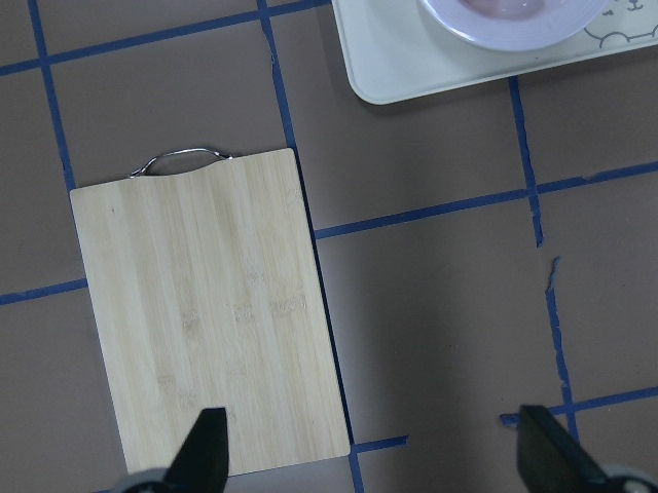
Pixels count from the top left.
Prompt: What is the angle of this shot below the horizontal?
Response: roughly 87°

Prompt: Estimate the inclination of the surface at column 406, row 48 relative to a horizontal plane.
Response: roughly 1°

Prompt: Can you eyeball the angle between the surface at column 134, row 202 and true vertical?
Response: roughly 89°

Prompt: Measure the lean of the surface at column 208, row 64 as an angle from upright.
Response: roughly 90°

